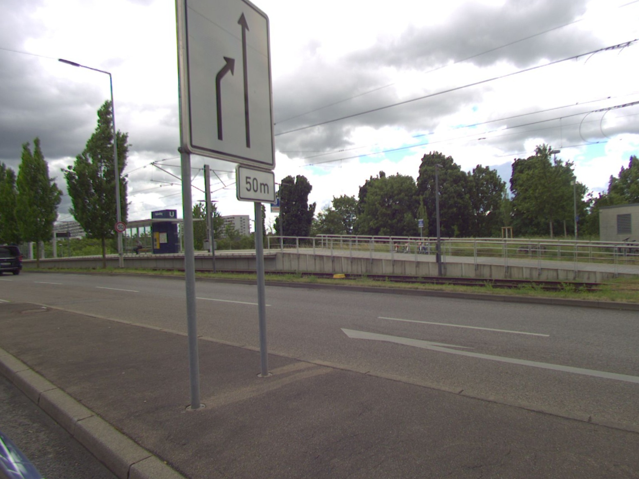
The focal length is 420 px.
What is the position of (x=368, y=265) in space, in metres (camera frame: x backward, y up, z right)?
(-20.24, -1.25, 2.41)

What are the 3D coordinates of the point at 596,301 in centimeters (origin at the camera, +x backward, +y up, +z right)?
(-853, -127, 580)

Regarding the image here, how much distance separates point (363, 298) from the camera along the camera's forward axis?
35.4ft

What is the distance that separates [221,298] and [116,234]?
18143mm

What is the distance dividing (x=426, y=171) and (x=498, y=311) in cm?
3630

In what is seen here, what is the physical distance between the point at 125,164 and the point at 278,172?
86.6ft

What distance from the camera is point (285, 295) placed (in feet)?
39.1

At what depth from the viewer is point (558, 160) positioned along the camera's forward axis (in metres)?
29.6

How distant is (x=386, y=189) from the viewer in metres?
44.0

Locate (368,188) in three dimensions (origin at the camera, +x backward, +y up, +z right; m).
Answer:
(-45.93, 5.47, 5.51)

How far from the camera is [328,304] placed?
32.7ft

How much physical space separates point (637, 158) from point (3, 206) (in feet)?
191

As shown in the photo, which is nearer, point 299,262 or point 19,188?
point 299,262

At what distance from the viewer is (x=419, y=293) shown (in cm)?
1110

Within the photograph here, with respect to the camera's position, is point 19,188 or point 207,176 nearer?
point 207,176

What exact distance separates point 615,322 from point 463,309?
266 centimetres

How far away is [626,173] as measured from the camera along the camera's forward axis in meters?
40.4

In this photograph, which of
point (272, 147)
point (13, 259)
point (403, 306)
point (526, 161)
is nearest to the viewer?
point (272, 147)

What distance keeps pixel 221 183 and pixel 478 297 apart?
84.7 feet

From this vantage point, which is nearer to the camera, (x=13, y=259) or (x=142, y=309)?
(x=142, y=309)

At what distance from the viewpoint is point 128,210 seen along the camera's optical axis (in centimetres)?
2748

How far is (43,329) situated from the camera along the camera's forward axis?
7.09 metres

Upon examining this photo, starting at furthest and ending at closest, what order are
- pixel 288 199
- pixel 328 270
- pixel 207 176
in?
pixel 288 199 > pixel 207 176 > pixel 328 270
